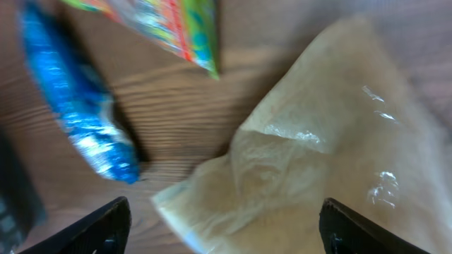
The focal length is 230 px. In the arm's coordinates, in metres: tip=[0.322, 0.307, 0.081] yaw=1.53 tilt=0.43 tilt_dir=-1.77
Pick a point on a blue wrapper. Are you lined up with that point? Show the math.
Blue wrapper: pixel (79, 98)
Going straight down, the gripper lands at: (274, 134)
Gap right in the image ~ -0.172 m
Gap up in the image ~ 0.016 m
Image right, in the arm's axes = (cos(yaw), sin(yaw)) = (cos(1.53), sin(1.53)) = (0.041, 0.999)
Image up, in the arm's axes = (-sin(yaw), cos(yaw)) = (-0.999, 0.041)
Move = gap right * image right + gap up * image up = -0.172 * (0.041, 0.999) + 0.016 * (-0.999, 0.041) = (-0.023, -0.171) m
Goal = tip + move = (0.322, 0.307) + (-0.023, -0.171) = (0.299, 0.136) m
Length of the move = sqrt((-0.023)**2 + (-0.171)**2) = 0.173 m
Lined up (within 0.02 m)? 0.173 >= 0.02, so no
